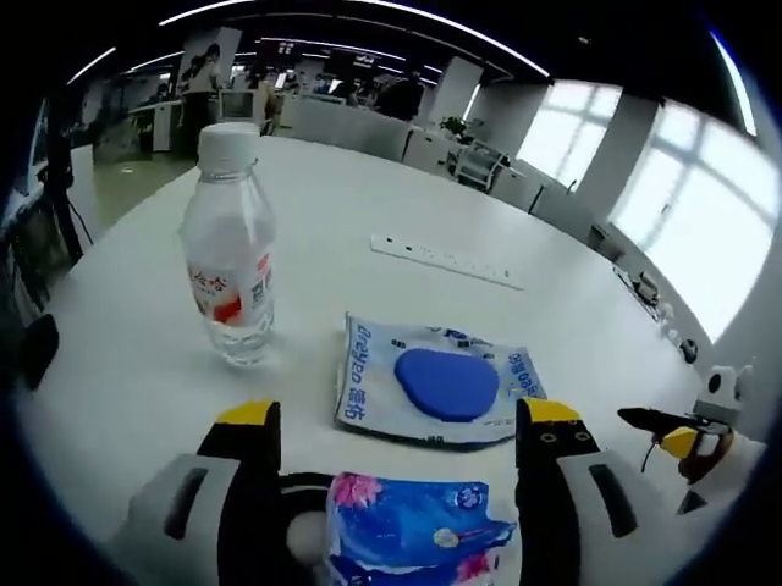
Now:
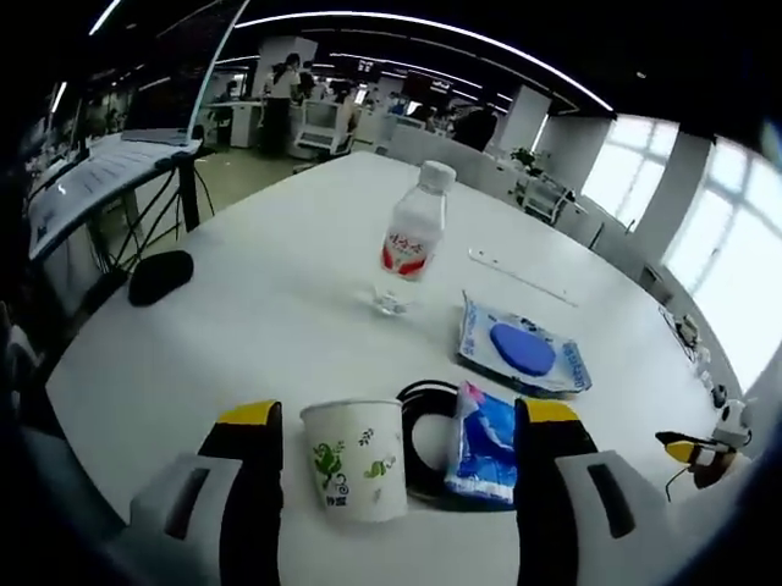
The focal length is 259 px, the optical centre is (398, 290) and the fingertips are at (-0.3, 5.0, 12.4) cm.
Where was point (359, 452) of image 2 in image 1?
out of view
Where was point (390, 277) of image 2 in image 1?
[215, 324]
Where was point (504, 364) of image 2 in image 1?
[416, 417]
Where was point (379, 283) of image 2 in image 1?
[211, 331]
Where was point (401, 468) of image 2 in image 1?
out of view
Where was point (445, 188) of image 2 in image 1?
[239, 167]
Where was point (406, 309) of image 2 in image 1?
[265, 354]
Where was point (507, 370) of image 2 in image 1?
[421, 427]
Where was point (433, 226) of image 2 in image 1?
[230, 244]
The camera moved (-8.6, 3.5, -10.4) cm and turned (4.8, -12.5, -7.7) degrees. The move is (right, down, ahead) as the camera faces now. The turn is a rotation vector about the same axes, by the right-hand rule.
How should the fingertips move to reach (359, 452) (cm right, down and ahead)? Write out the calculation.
In image 1: out of view, so can't triangulate
Depth ≈ 12.7 cm
Right of the camera ≈ -2.3 cm
Down from the camera ≈ 9.4 cm
Offset = (right, down, depth) - fingertips = (-2.3, 9.4, 12.7) - (-0.3, 5.0, 12.4) = (-2.0, 4.4, 0.3) cm
If I closed now, would that point be between the fingertips? no
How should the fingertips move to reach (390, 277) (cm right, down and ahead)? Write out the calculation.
In image 1: (215, 324)
Lens distortion: too large to triangulate
Depth ≈ 26.6 cm
Right of the camera = (x - centre x) · depth / focal length = (390 - 398) · 26.6 / 259 = -0.8 cm
Down from the camera = (y - centre y) · depth / focal length = (277 - 290) · 26.6 / 259 = -1.3 cm
Offset = (right, down, depth) - fingertips = (-0.8, -1.3, 26.6) - (-0.3, 5.0, 12.4) = (-0.5, -6.3, 14.2) cm
If I closed now, would that point be between the fingertips? no
